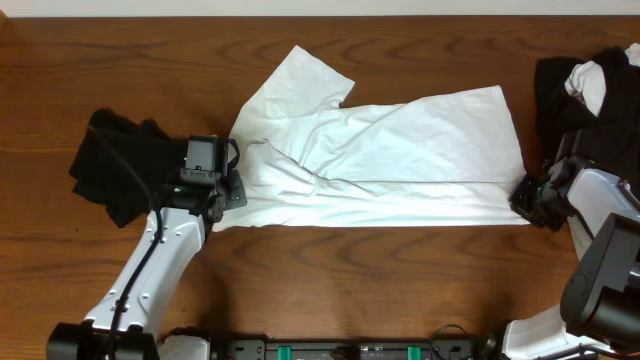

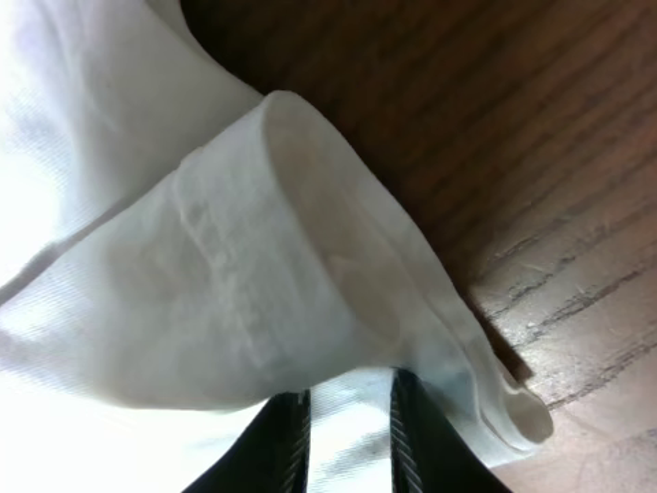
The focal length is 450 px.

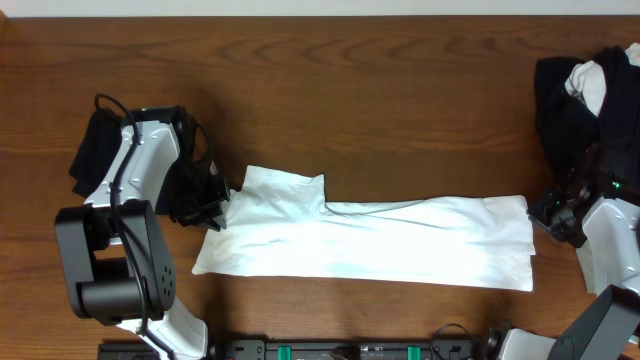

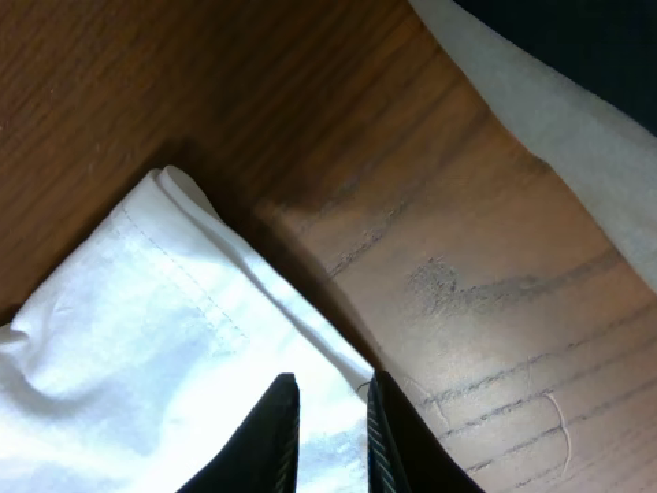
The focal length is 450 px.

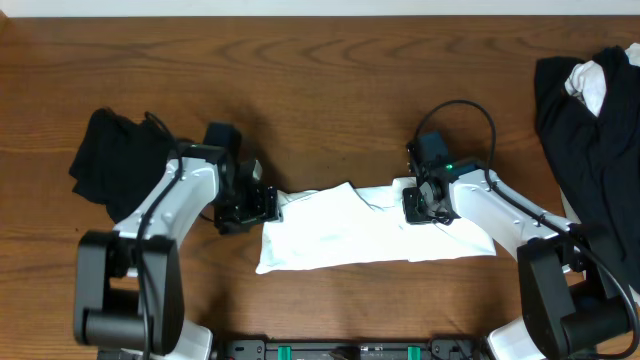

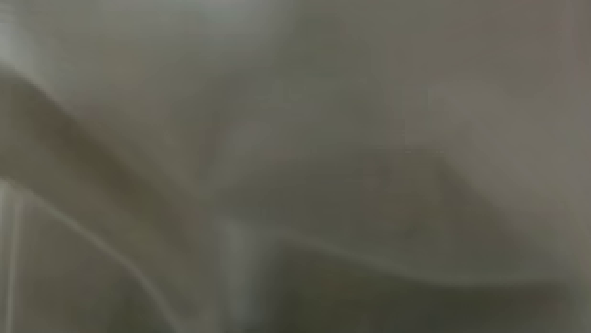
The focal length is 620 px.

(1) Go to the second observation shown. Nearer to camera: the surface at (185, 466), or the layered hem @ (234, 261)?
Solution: The layered hem @ (234, 261), I think.
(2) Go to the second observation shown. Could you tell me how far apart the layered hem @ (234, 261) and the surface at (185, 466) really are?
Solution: Somewhere around 6.2 cm.
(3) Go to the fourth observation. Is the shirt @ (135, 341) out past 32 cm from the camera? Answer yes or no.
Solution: No
